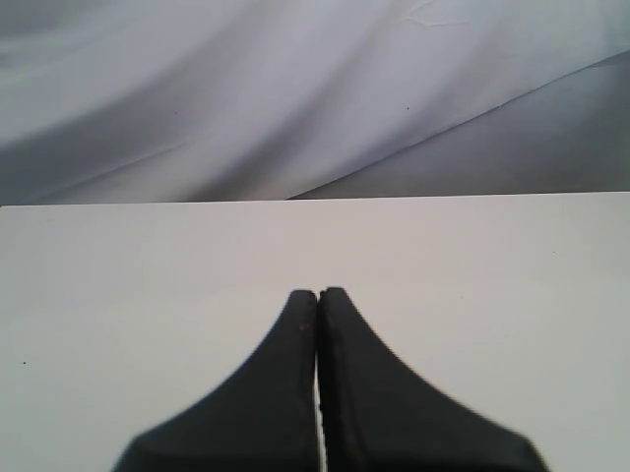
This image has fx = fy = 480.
Operator: Find the distance between the point at (427, 272) and the camera. Give it in mm. Roughly is fine. Say it as you would aloud.
Robot: Five hundred twenty-two millimetres
Operator: is the point at (266, 195) closer than 700 millimetres to the camera
Answer yes or no.
Robot: No
Operator: what depth is the point at (532, 186) at
Give it in mm. Roughly is fine. Say it as you would aloud.
Robot: One thousand nine millimetres
